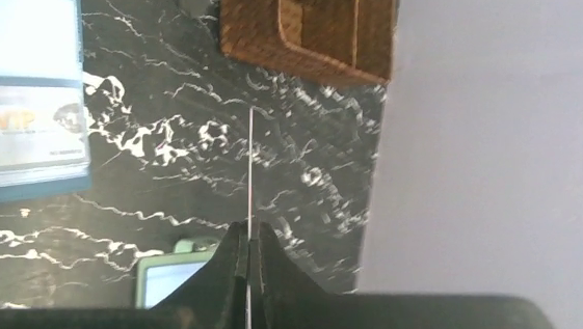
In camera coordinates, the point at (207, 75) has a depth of 18 inches.
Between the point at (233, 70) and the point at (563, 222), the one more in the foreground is the point at (233, 70).
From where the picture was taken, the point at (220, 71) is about 19 inches away.
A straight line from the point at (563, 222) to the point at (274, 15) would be 18 inches long.
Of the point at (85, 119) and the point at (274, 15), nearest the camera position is the point at (85, 119).
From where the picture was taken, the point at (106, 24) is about 14 inches away.
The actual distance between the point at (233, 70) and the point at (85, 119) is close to 8 inches.
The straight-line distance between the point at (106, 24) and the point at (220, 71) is 6 inches.
